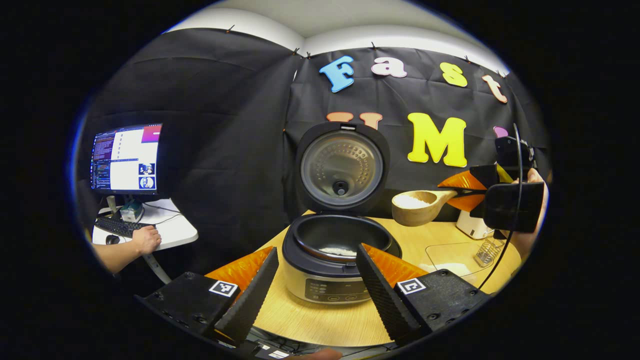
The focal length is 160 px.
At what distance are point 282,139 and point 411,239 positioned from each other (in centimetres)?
90.8

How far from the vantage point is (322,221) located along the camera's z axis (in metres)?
0.341

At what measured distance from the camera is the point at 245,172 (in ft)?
2.667

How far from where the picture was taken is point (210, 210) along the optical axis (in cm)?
70.7

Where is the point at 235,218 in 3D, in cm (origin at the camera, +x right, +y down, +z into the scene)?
(-48.2, 24.4, 80.2)

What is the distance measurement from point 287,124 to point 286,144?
14.5cm

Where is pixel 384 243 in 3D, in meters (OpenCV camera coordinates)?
(0.119, 0.128, 0.249)

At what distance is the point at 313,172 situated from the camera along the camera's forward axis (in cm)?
36.4

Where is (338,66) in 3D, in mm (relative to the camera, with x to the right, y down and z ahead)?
(132, -871, 785)

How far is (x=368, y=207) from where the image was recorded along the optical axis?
1.248ft

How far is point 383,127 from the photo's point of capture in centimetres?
72.1

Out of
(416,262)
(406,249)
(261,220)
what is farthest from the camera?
(261,220)

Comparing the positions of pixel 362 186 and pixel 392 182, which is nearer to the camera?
pixel 362 186

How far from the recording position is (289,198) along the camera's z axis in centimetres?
95.1

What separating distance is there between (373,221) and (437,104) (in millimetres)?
764

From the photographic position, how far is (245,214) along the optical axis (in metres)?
0.837

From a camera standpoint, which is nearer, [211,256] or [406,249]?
[406,249]

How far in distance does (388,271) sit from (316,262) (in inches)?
5.44

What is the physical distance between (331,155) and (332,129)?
67 mm

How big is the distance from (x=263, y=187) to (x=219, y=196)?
10.54 inches

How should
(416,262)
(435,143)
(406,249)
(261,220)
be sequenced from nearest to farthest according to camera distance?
(416,262), (406,249), (435,143), (261,220)

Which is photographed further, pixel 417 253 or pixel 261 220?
pixel 261 220

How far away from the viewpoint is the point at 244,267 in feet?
0.308
